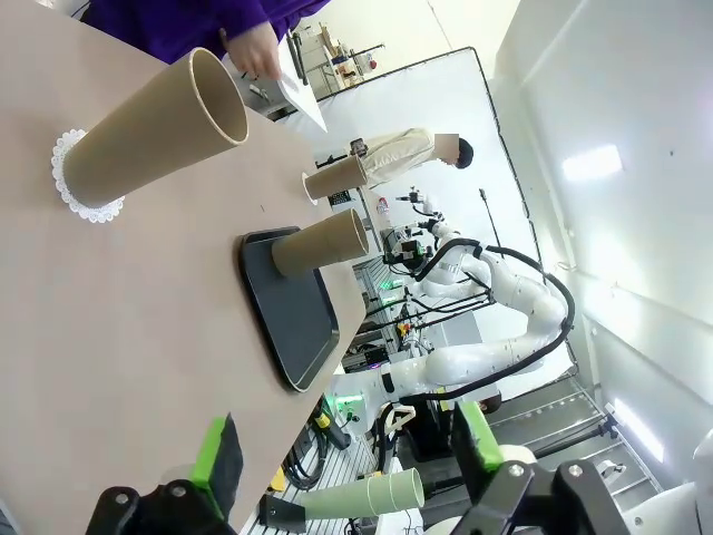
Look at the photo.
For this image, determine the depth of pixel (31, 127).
around 24.8 centimeters
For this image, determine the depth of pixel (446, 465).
around 328.5 centimeters
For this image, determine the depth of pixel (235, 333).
around 50.1 centimeters
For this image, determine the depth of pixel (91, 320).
around 27.9 centimeters
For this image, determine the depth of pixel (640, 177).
around 219.4 centimeters
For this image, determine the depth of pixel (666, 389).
around 227.1 centimeters
